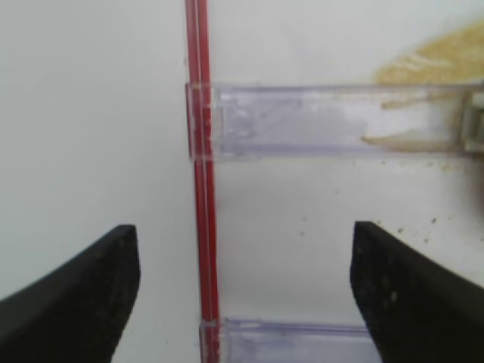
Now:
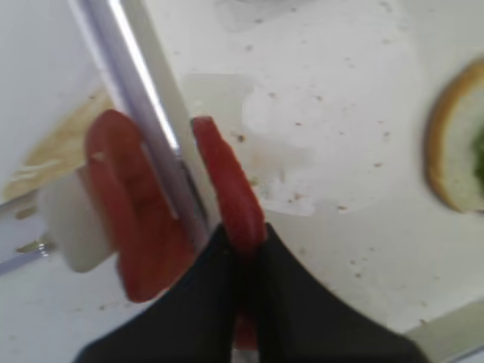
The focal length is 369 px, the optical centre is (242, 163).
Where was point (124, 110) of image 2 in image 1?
out of view
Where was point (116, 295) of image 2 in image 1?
[417, 220]
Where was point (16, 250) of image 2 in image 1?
[354, 135]
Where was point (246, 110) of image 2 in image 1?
out of view
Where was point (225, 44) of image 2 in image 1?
out of view
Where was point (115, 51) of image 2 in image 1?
out of view
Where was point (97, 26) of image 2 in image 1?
out of view
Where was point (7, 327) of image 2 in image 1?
[299, 203]
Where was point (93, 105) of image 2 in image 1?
out of view
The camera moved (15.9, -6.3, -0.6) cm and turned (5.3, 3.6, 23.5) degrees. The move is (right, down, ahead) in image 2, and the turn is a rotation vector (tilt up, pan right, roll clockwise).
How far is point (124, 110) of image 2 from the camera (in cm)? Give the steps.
Same point in image 1: out of view, so can't triangulate
Estimated depth ≈ 19.0 cm
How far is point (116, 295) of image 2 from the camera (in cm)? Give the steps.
Same point in image 1: (417, 220)
Lens distortion: small
Without the rotation = (417, 220) rotated by (-5.3, -3.6, -23.5) degrees = (406, 183)
Shift in x = 406 - 116 = 290 px
Pixels from centre = 406 - 242 = 164 px
Depth = (focal length * move right - pixels from centre * move ahead) / shift = (369 * 15.9 - 164 * (-0.6)) / 290 = (5867.1 - (-98.4)) / 290 = 5965.5 / 290 = 20.6 cm
